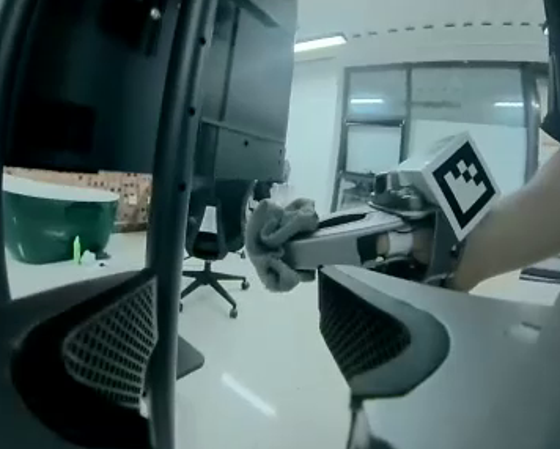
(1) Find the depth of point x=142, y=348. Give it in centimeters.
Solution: The distance from the camera to point x=142, y=348 is 8 centimetres.
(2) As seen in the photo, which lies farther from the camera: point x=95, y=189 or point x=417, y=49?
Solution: Comparing point x=95, y=189 with point x=417, y=49, the object at greater depth is point x=417, y=49.
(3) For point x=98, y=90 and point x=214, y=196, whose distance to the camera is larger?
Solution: Comparing point x=98, y=90 with point x=214, y=196, the object at greater depth is point x=214, y=196.
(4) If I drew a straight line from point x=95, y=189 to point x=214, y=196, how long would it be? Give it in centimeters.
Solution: From point x=95, y=189 to point x=214, y=196 it is 159 centimetres.
